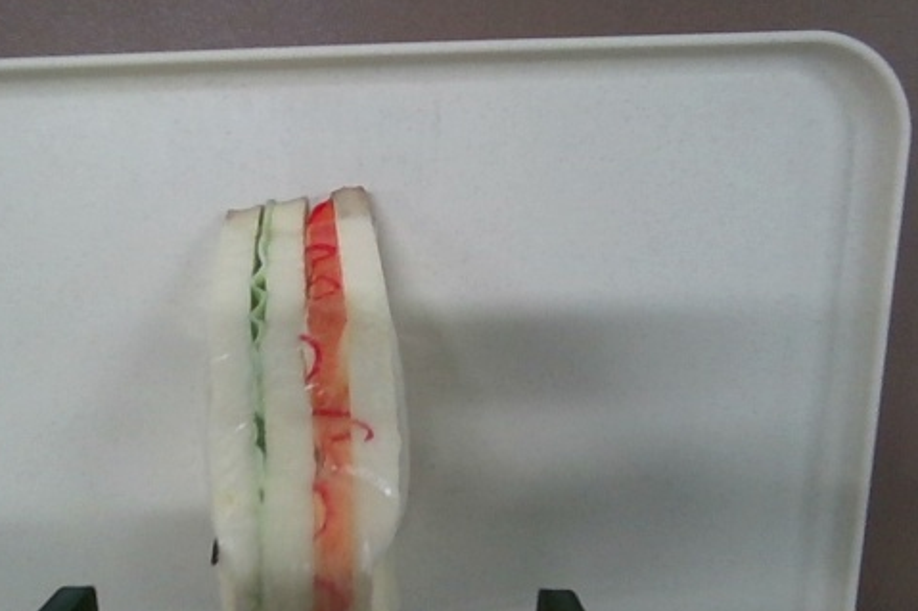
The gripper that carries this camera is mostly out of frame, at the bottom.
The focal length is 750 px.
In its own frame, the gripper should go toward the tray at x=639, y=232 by 9.9 centimeters to the right and 8.1 centimeters up.
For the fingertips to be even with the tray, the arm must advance 9.7 centimeters.
